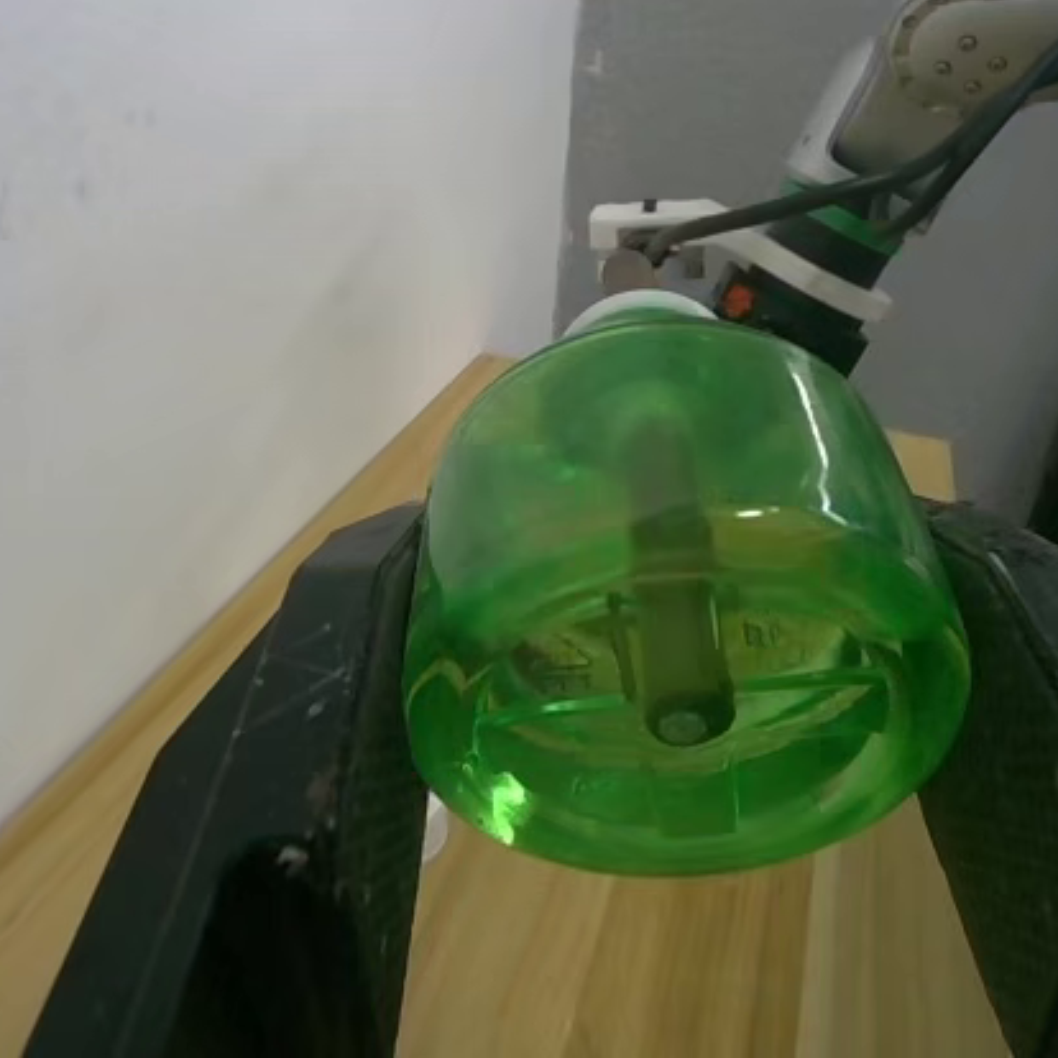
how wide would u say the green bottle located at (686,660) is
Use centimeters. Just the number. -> 4.0
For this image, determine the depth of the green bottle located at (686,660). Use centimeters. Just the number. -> 7.3
